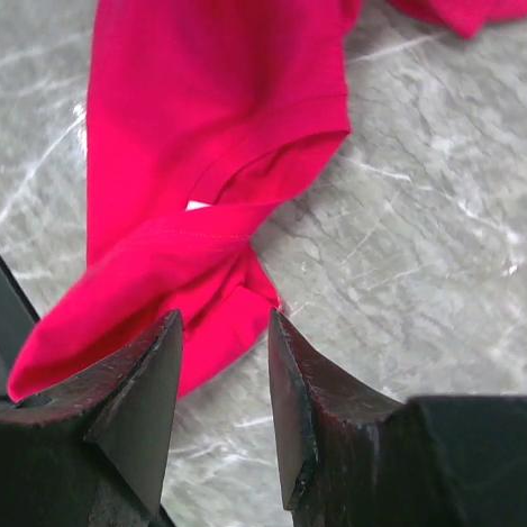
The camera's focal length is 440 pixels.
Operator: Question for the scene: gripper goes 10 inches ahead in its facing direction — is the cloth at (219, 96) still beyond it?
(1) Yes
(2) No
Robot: (2)
